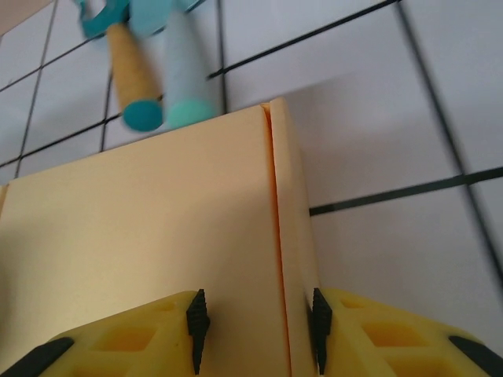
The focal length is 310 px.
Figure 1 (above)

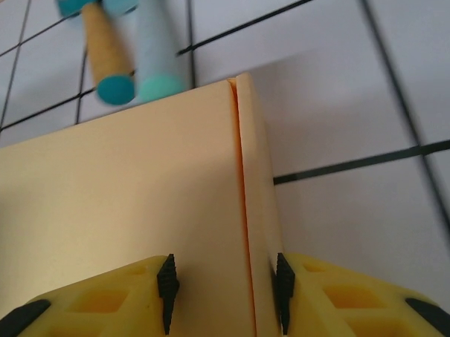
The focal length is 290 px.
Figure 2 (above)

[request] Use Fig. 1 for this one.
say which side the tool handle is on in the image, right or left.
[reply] left
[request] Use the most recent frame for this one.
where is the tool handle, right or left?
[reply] left
